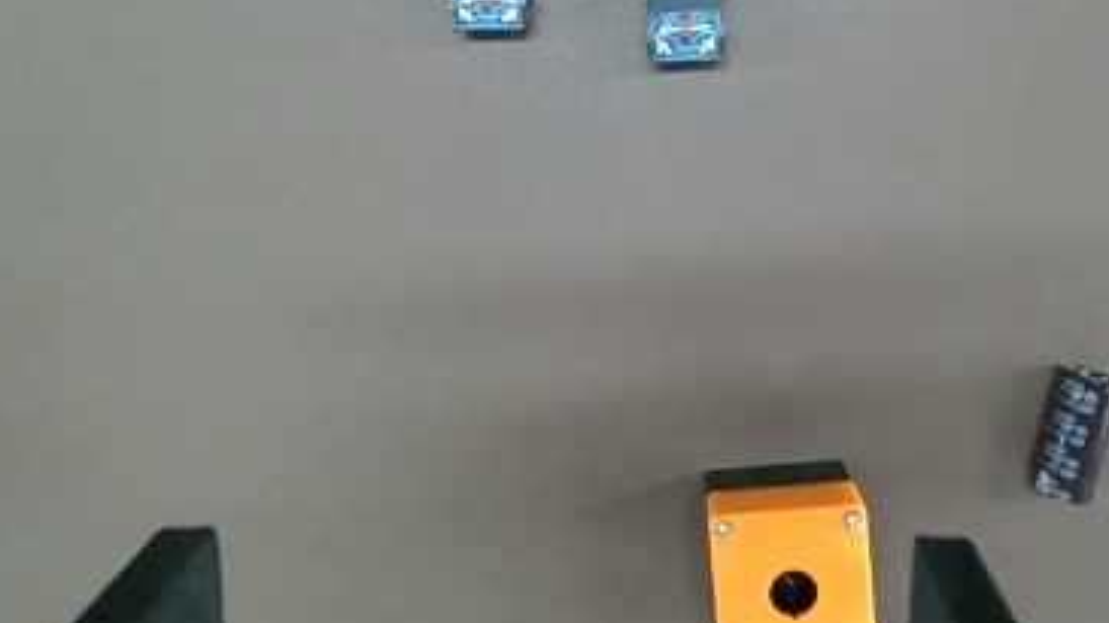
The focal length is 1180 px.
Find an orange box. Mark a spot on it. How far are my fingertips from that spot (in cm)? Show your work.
Where the fingertips would meet: pixel (577, 566), depth: about 16.4 cm
Orange box: pixel (785, 521), depth: about 52.9 cm
Forward = object depth - fingertip depth = 52.9 - 16.4 = 36.5 cm
Right of the fingertips: about 7.0 cm
Down from the fingertips: about 11.3 cm
Total distance = sqrt(forward^2 + right^2 + down^2) = sqrt(36.5^2 + 7.0^2 + 11.3^2) = 38.8 cm
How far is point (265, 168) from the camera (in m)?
0.58
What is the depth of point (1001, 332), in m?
0.58
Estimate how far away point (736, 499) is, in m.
0.55
